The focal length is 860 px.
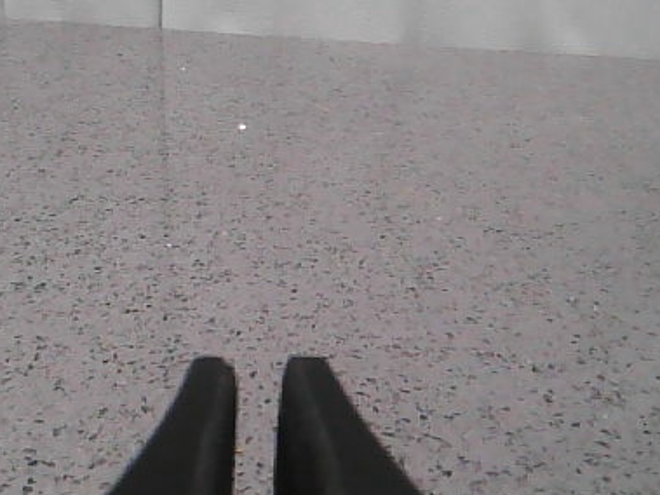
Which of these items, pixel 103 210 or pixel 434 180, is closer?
pixel 103 210

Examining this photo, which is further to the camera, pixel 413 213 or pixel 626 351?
pixel 413 213

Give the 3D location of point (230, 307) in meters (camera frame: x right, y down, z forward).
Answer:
(-0.034, 0.021, 0.295)

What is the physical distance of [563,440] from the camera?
25.2 centimetres

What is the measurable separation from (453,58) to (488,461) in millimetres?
397

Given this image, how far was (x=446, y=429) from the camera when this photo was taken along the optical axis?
25.1 cm

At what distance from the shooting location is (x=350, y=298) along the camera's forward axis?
306 mm

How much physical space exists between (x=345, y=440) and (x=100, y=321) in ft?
0.670

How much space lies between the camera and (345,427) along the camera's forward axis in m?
0.095

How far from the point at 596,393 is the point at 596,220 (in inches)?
4.88

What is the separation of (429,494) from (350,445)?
0.474 ft

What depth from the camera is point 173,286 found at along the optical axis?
1.000 ft

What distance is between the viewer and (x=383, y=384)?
0.265 metres

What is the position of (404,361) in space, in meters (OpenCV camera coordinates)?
(0.023, 0.036, 0.277)

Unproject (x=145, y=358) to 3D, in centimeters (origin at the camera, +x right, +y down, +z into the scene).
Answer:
(-5.7, 3.4, 26.7)

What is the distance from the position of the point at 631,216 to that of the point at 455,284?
108 mm

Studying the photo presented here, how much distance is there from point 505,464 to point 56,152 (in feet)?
0.859

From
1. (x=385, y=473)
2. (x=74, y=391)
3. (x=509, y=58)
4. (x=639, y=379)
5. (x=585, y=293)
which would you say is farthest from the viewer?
(x=509, y=58)

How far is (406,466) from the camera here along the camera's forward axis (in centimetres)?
23.6

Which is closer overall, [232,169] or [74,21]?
[232,169]

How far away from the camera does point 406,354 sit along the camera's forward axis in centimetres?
28.0

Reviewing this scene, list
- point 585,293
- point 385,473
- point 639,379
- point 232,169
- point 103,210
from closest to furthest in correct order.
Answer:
point 385,473 → point 639,379 → point 585,293 → point 103,210 → point 232,169

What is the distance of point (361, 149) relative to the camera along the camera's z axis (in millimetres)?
435
